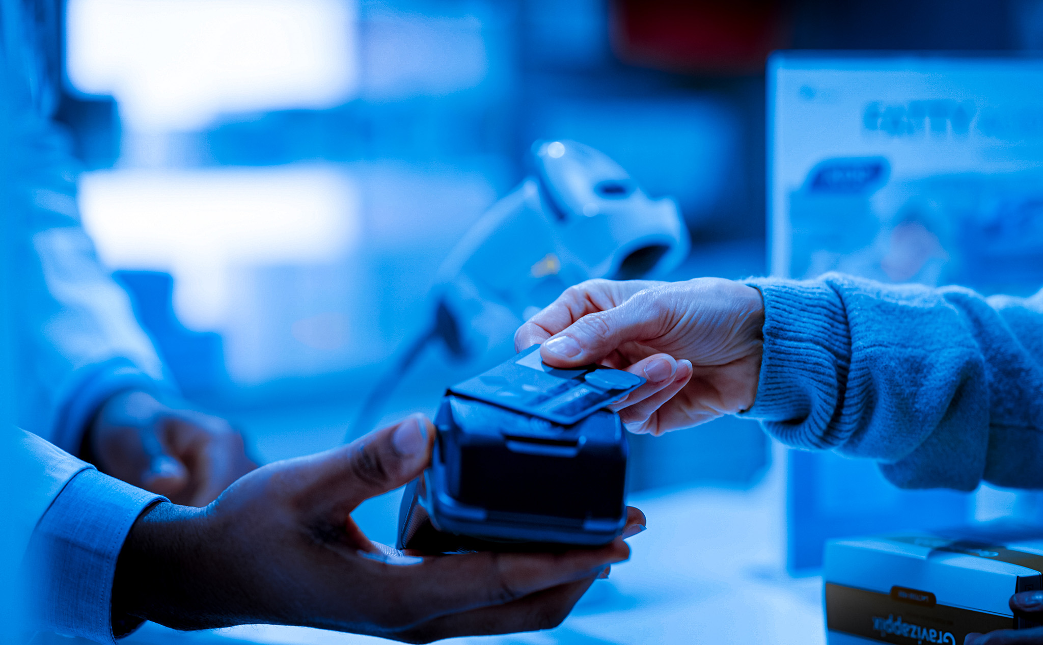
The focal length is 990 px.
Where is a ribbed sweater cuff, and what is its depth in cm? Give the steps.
Location: (801, 361)
Edges: (801, 282), (801, 447)
Size in pixels = 447 - 282 = 165 px
True size ≈ 8.0 cm
Depth = focal length · true size / size in pixels = 990 · 8.0 / 165 = 48.0 cm
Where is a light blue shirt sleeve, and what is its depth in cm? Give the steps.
Location: (82, 557)
Edges: (63, 635), (101, 474)
Size in pixels = √((101 - 63)² + (635 - 474)²) = 165 px
True size ≈ 6.6 cm
Depth = focal length · true size / size in pixels = 990 · 6.6 / 165 = 39.6 cm
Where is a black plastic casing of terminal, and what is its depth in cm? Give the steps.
Location: (517, 482)
Edges: (405, 495), (626, 469)
Size in pixels = √((626 - 405)² + (495 - 469)²) = 223 px
True size ≈ 7.7 cm
Depth = focal length · true size / size in pixels = 990 · 7.7 / 223 = 34.2 cm
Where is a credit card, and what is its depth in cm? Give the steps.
Location: (549, 388)
Edges: (448, 388), (642, 384)
Size in pixels = √((642 - 448)² + (388 - 384)²) = 194 px
True size ≈ 7.6 cm
Depth = focal length · true size / size in pixels = 990 · 7.6 / 194 = 38.8 cm
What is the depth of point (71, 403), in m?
0.641
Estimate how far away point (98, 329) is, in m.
0.684
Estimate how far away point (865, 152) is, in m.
0.622
